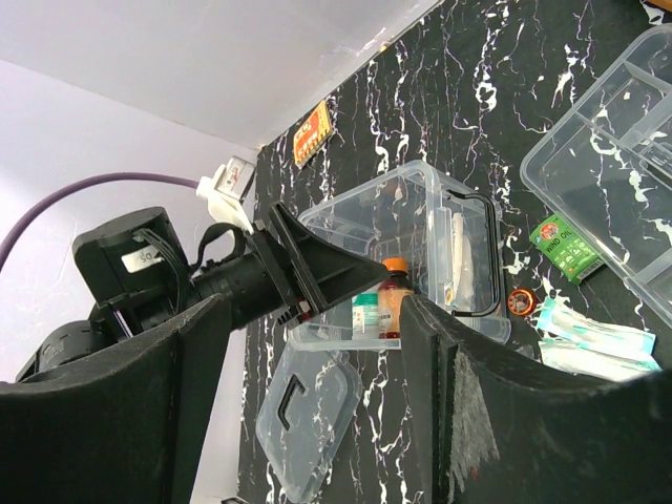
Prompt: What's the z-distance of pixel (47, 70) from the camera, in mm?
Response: About 729 millimetres.

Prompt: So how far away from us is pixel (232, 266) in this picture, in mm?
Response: About 344 millimetres.

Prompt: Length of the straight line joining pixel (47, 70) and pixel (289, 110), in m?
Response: About 0.434 metres.

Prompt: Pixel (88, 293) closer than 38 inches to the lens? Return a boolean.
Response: True

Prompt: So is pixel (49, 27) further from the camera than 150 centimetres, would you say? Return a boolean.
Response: False

